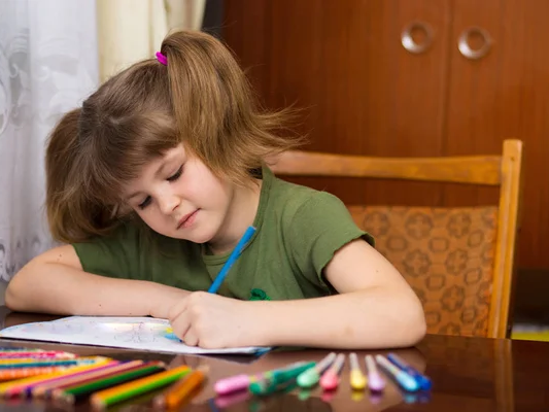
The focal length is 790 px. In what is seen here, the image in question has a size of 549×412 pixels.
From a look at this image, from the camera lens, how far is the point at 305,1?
9.65ft

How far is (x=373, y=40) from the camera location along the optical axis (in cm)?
292

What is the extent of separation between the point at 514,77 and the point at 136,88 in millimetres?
2032

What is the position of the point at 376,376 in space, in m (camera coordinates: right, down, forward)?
(0.09, 0.14, 0.67)

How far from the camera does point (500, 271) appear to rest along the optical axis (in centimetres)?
128

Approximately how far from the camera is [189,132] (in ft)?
3.53

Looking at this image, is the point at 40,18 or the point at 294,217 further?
the point at 40,18

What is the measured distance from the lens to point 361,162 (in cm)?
142

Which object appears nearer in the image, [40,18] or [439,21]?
[40,18]

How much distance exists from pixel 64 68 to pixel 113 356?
2.58ft

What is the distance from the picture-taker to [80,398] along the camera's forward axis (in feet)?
1.93

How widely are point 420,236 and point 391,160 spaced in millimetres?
143

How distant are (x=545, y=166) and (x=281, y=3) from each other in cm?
113

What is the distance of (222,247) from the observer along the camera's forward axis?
3.98 ft

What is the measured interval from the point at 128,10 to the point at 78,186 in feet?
1.88

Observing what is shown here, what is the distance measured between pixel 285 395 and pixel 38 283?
593mm

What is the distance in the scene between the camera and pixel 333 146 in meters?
2.97

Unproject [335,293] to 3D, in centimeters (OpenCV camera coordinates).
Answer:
(9, 12, 112)

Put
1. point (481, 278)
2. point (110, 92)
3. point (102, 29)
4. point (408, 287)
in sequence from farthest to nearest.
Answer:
point (102, 29) → point (481, 278) → point (110, 92) → point (408, 287)

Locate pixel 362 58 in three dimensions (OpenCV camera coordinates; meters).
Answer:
(0.32, -0.55, 2.94)

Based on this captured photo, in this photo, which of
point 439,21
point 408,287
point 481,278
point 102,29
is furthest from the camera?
point 439,21

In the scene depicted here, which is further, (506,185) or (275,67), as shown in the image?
(275,67)

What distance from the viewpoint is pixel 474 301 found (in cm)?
131
